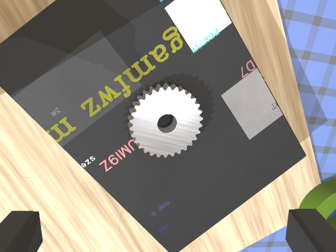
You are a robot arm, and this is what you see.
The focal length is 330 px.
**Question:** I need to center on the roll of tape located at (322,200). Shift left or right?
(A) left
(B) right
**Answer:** (B) right

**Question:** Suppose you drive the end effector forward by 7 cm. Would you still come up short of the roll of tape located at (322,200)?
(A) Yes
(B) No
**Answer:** (A) Yes

